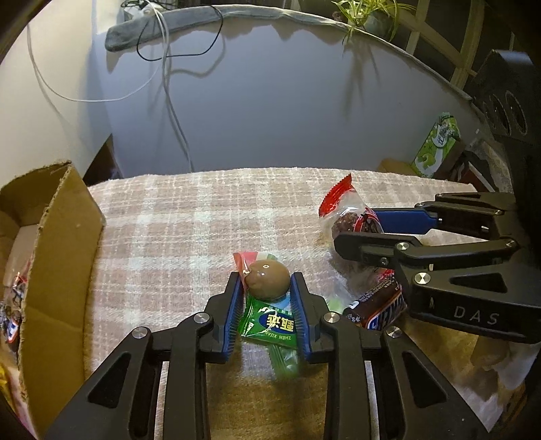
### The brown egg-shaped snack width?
I'd estimate 25 millimetres.

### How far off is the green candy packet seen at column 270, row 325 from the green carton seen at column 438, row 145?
Somewhere around 842 millimetres.

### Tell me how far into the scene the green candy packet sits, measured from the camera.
I'd say 103 millimetres.

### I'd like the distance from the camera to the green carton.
535 millimetres, roughly.

